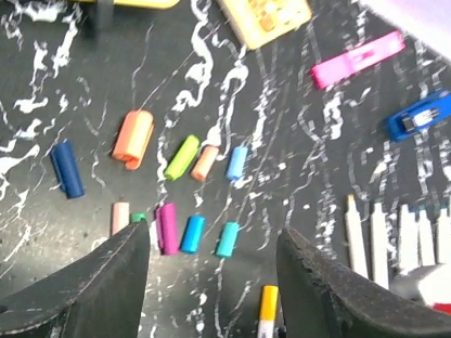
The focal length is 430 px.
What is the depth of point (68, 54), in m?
0.334
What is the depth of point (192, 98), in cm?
38.5
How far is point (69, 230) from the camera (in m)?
0.311
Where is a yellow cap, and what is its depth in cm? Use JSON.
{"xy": [268, 304], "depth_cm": 37.9}
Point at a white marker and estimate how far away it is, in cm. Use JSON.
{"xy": [357, 248], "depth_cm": 44.8}
